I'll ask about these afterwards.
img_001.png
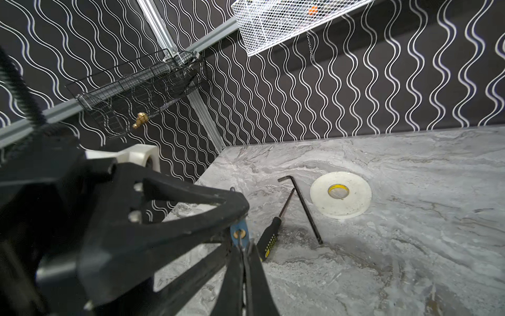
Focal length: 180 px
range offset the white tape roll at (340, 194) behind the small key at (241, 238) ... 269 mm
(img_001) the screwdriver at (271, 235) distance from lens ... 354 mm
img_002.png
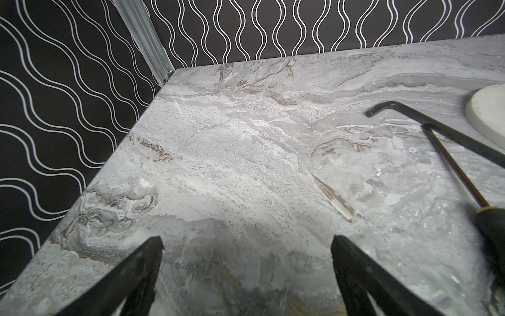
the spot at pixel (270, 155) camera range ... 210 mm
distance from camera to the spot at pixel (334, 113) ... 236 mm
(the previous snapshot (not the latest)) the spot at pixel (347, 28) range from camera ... 428 mm
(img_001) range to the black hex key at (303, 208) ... 399 mm
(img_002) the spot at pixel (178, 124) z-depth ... 281 mm
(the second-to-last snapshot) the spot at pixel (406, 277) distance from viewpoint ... 246 mm
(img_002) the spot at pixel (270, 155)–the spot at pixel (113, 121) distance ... 310 mm
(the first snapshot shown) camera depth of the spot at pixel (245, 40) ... 427 mm
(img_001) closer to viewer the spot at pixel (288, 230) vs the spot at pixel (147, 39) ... the spot at pixel (288, 230)
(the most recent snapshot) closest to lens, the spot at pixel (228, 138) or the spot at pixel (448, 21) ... the spot at pixel (228, 138)
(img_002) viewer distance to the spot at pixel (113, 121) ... 333 mm
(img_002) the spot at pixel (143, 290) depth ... 82 mm
